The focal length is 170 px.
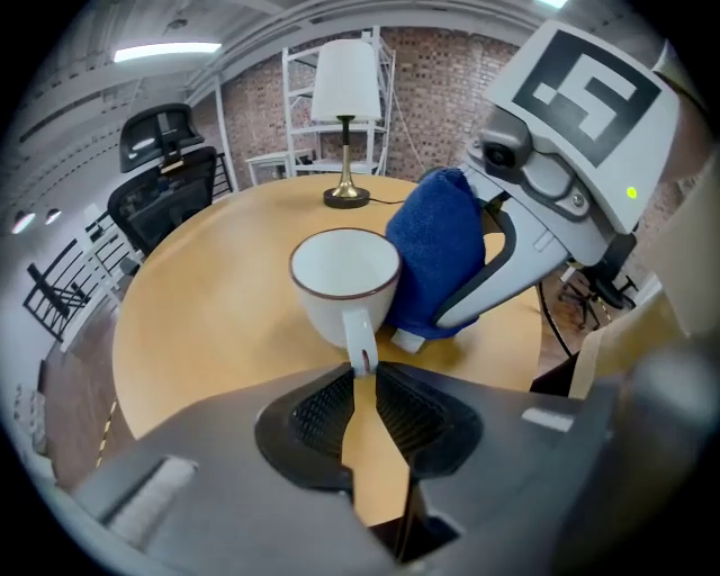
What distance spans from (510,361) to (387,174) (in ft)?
7.802

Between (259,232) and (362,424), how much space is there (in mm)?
388

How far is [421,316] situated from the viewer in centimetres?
12.9

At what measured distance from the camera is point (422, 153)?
5.461 ft

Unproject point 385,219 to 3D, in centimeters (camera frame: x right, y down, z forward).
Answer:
(5.3, -14.2, 36.8)

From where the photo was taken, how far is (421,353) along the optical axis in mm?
163

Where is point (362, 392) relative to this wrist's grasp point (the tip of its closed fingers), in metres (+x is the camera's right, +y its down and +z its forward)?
(-0.007, 0.047, 0.030)

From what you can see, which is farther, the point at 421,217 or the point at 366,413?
the point at 366,413

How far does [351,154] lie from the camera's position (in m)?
1.939

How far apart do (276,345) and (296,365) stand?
0.033 metres

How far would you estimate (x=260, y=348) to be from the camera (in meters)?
0.162

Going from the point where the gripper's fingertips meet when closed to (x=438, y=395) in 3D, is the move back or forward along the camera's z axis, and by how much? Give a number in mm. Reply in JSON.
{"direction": "back", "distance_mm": 50}

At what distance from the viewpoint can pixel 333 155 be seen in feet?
6.625

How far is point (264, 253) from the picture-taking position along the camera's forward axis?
0.279 m

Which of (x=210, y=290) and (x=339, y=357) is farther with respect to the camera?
(x=210, y=290)

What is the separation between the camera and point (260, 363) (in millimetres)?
150

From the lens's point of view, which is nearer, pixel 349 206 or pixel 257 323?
pixel 257 323

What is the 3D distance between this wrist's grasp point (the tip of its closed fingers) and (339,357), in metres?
0.063

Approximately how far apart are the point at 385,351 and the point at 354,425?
0.075 metres

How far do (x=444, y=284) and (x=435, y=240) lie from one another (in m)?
0.031

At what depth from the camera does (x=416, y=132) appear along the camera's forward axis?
1.520 meters

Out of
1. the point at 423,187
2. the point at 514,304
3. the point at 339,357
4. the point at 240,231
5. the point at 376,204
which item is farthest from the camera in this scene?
the point at 376,204

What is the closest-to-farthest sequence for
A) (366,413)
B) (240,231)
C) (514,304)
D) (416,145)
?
(366,413) < (514,304) < (240,231) < (416,145)

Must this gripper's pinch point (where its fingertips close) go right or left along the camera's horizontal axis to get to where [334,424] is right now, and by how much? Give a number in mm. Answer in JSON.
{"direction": "left", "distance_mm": 23}

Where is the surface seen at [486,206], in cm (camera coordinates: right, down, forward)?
(8.5, -5.2, 9.5)

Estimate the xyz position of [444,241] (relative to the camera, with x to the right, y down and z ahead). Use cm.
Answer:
(5.2, -2.6, 9.8)

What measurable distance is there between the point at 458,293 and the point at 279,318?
18.8 centimetres
